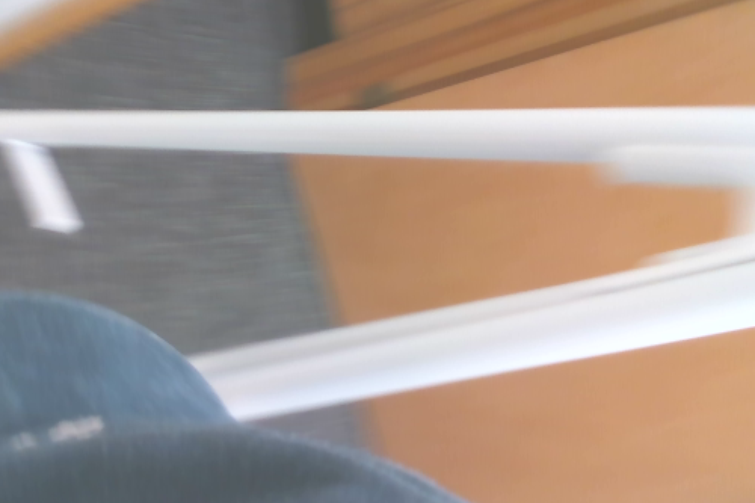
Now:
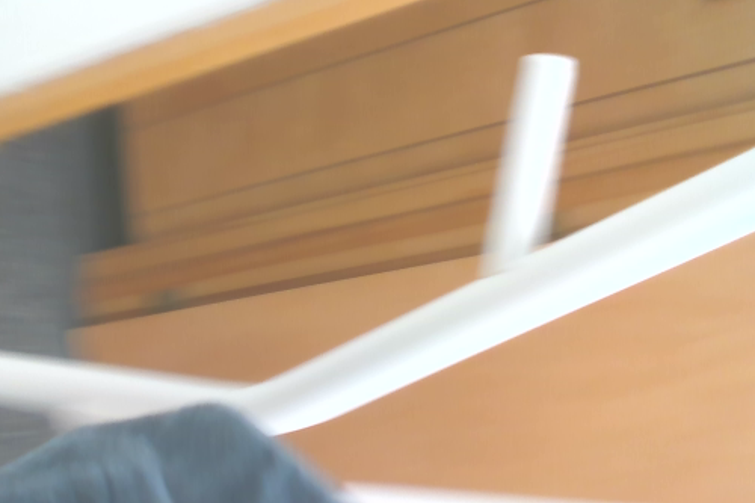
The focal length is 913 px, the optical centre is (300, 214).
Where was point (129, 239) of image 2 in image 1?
[335, 35]
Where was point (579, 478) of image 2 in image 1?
out of view
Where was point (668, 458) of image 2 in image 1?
out of view
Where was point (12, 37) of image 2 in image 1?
out of view
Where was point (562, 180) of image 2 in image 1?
out of view
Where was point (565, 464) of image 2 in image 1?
out of view
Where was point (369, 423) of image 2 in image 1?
[614, 198]
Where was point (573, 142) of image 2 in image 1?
out of view
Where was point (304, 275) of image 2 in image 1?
[530, 52]
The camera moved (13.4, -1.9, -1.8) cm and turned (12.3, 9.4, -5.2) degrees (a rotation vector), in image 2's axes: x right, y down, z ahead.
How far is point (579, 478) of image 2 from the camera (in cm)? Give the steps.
Match in image 1: out of view, so can't triangulate
Depth by eye ≈ 139.0 cm
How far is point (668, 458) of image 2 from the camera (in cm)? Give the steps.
Match in image 1: out of view, so can't triangulate
Depth by eye ≈ 133.7 cm
